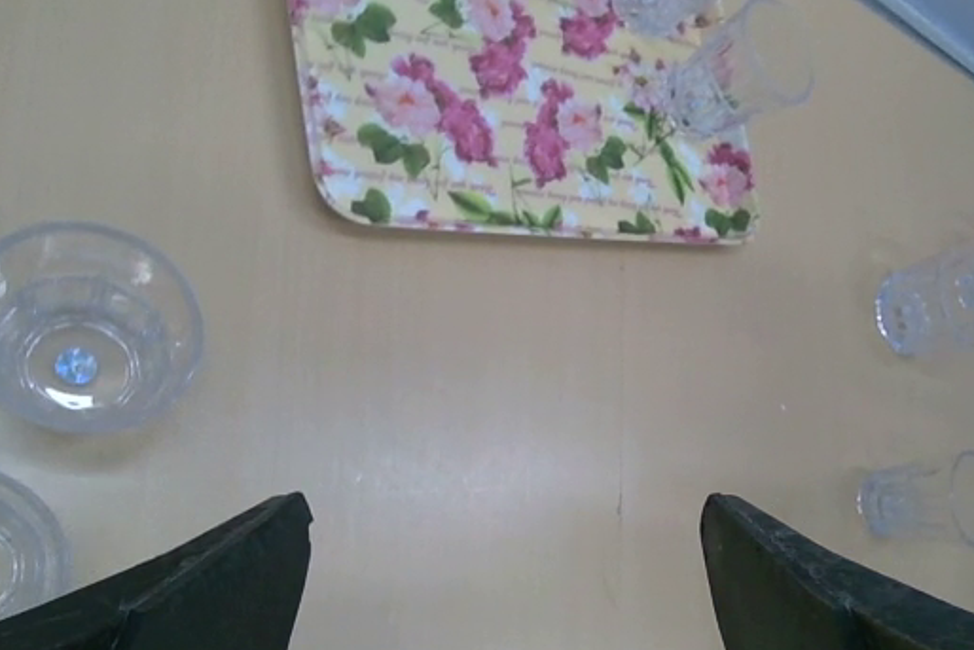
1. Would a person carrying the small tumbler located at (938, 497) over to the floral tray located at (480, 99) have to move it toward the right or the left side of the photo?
left
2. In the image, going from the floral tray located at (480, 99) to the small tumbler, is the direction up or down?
down
